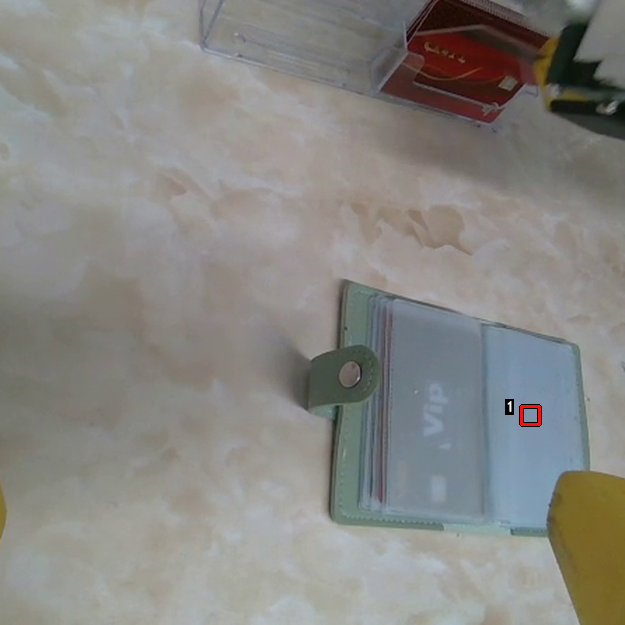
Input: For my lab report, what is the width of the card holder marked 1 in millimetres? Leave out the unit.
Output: 102
